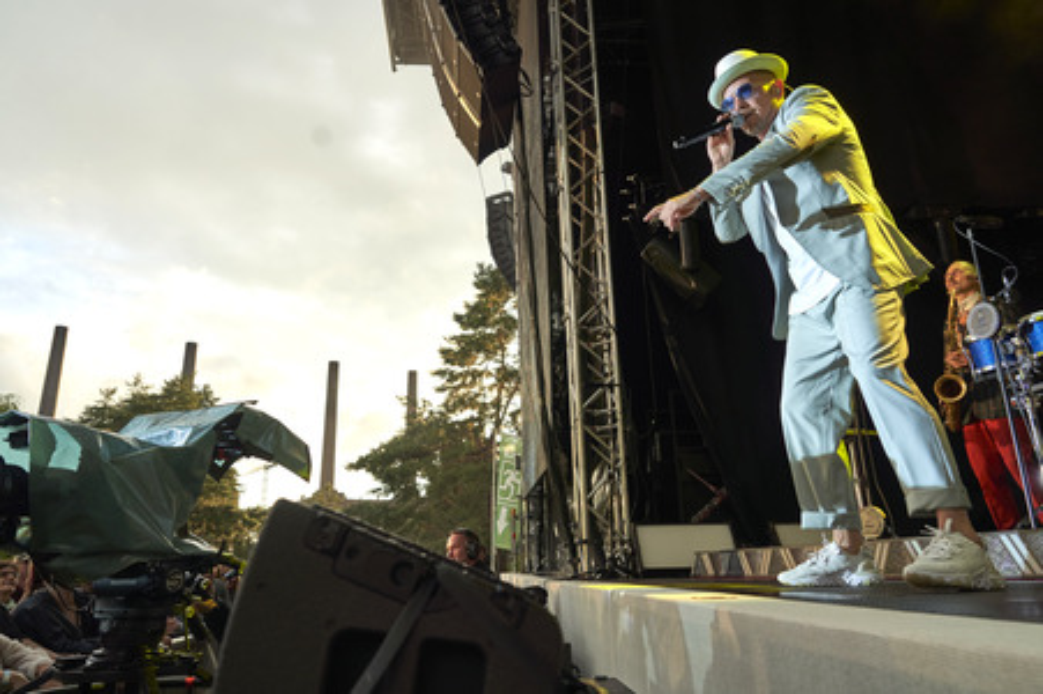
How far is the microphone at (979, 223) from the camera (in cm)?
380.0
